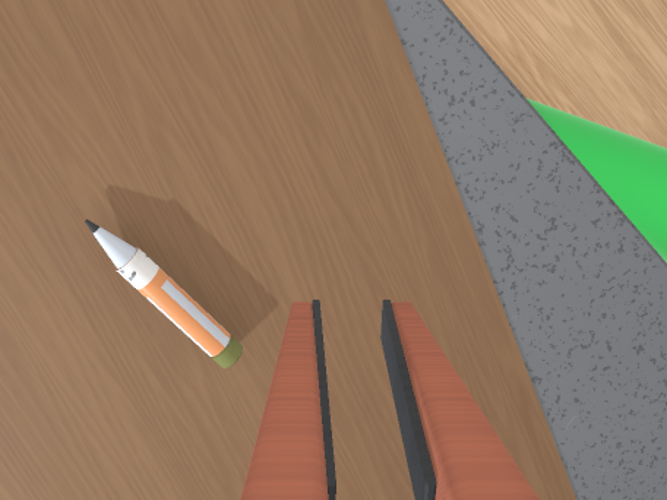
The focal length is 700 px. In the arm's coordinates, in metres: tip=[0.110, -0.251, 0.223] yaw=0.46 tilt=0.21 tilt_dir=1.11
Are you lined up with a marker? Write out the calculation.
Marker: at (170, 298)
Spot straight below the gripper: (227, 93)
Gap right in the picture ≈ -0.027 m
Gap up in the picture ≈ -0.084 m
Picture right, in the arm's axes = (cos(yaw), sin(yaw)) = (cos(0.46), sin(0.46)) = (0.896, 0.444)
Picture up, in the arm's axes = (-sin(yaw), cos(yaw)) = (-0.444, 0.896)
Move = gap right × picture right + gap up × picture up = -0.027 × (0.896, 0.444) + (-0.084) × (-0.444, 0.896) = (0.013, -0.087) m
New position = tip + move = (0.110, -0.251) + (0.013, -0.087) = (0.123, -0.338) m
Length of the move = √(0.013² + (-0.087)²) = 0.088 m
Lined up (within 0.02 m)? 0.088 ≥ 0.02, so no
